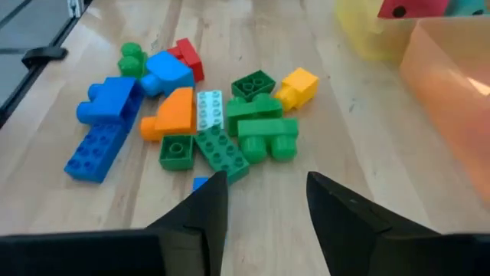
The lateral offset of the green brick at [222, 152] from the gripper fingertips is 1.4 inches to the left.
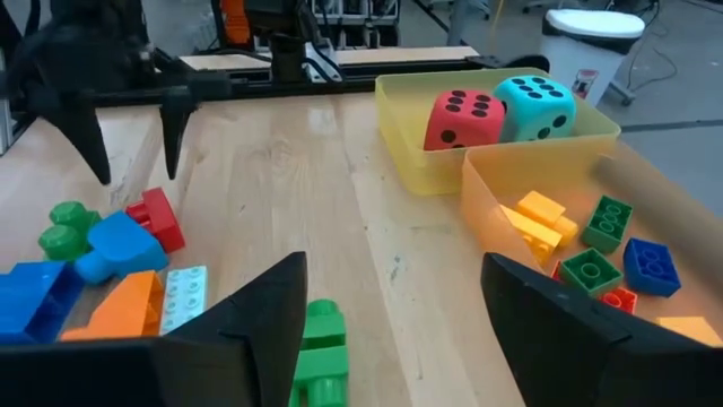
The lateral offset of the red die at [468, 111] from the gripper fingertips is 4.0 inches to the right.
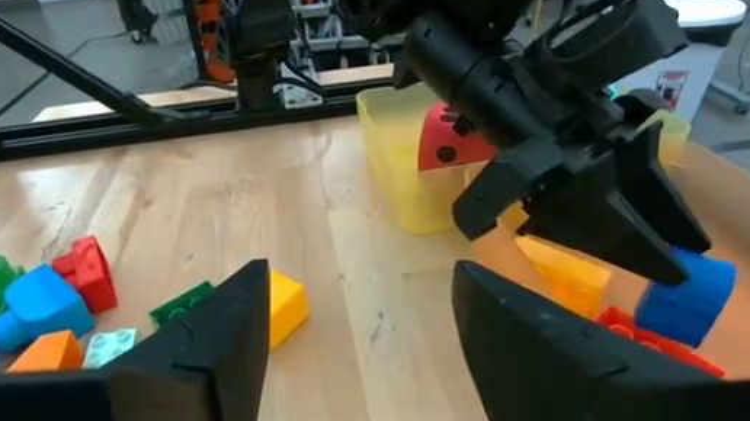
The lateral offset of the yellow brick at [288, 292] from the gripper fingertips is 1.3 inches to the left.
